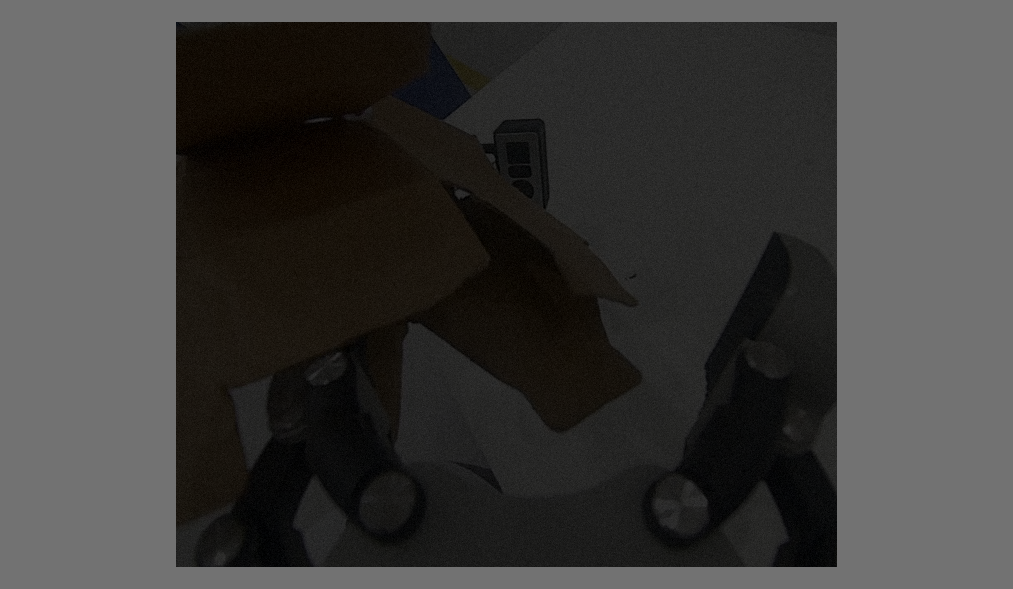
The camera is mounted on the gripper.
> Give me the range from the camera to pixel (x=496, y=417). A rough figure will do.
385 mm
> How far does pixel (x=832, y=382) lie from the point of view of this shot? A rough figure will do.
72 mm
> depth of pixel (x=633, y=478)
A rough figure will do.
64 mm
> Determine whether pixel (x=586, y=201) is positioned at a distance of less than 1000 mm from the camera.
yes
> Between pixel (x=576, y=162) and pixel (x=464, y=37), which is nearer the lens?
pixel (x=576, y=162)
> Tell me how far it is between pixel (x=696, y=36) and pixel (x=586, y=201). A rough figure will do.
320 mm
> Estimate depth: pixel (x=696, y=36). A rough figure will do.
506 mm
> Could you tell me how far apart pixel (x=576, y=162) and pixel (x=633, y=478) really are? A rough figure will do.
474 mm
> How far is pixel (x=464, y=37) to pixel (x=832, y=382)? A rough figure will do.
2913 mm
